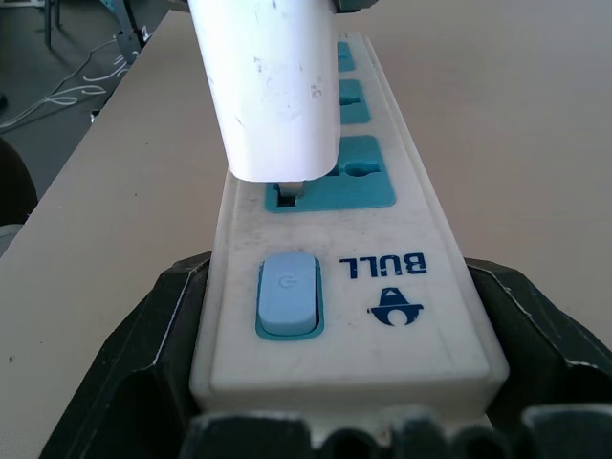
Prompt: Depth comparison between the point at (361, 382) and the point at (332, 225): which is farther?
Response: point at (332, 225)

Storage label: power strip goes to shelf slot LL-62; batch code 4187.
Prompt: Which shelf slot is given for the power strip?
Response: LL-62

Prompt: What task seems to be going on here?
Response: Plugging in or unplugging a white charger

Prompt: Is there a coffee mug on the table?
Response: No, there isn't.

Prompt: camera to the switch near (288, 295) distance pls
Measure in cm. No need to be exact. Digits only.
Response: 7

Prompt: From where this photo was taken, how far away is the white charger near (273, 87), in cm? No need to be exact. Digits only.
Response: 7

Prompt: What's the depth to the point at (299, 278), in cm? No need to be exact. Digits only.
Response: 8

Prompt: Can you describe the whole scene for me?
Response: A white power strip with blue-green sockets lies on a plain table between the dark fingers of a gripper. A white plug or charger is above one of the sockets, with a metal prong showing. Some pale cables lie on the dark floor beyond the table's edge.

